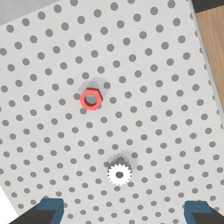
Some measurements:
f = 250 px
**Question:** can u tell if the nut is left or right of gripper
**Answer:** left

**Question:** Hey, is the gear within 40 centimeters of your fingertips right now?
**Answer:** yes

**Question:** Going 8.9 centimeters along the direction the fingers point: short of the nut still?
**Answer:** yes

